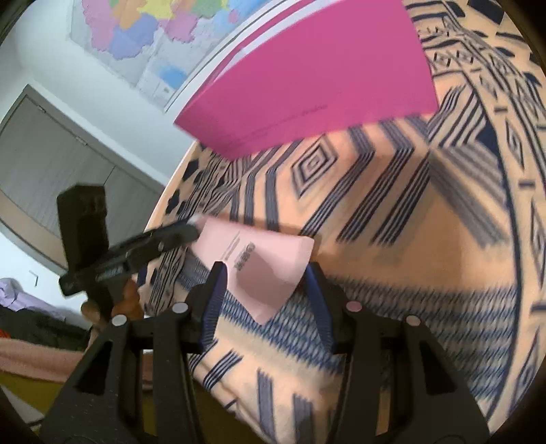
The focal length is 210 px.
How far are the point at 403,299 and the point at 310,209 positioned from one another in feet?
0.312

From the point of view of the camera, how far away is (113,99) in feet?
2.198

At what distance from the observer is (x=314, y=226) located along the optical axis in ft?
0.482

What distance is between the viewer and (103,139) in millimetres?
1050

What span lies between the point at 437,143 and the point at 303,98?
0.115 metres

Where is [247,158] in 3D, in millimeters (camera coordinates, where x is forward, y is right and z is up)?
(276, -23, 75)

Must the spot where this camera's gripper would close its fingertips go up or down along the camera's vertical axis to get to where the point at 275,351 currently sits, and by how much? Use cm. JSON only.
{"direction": "down", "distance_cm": 5.2}

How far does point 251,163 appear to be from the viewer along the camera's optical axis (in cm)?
26.2

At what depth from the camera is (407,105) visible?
0.119 m

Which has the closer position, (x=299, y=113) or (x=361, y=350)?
(x=361, y=350)

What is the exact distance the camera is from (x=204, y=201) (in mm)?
298

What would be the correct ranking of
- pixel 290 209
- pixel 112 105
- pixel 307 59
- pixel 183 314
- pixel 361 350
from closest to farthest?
pixel 361 350 → pixel 183 314 → pixel 307 59 → pixel 290 209 → pixel 112 105

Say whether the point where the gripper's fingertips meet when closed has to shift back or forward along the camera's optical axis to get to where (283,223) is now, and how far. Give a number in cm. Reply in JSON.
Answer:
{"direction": "forward", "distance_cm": 4.0}

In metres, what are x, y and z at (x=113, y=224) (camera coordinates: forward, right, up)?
(1.124, -0.999, -0.070)

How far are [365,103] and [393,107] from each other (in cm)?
2.4

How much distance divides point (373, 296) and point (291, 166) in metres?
0.142

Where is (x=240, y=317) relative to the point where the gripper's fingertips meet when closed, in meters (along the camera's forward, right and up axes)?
(0.019, -0.020, -0.043)

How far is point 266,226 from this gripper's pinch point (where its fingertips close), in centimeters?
5.9

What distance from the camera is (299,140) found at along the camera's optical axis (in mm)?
214

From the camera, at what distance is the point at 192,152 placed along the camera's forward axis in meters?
0.504

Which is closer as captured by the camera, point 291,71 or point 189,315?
point 189,315

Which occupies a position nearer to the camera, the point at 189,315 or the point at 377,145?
the point at 189,315

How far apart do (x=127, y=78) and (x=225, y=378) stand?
890 mm

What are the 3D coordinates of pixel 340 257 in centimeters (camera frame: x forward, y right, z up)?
(12.1, 4.6, -2.6)

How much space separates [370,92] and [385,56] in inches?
1.42

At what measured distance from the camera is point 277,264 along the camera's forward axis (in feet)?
0.404

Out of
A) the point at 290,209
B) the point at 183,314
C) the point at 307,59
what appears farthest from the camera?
the point at 290,209
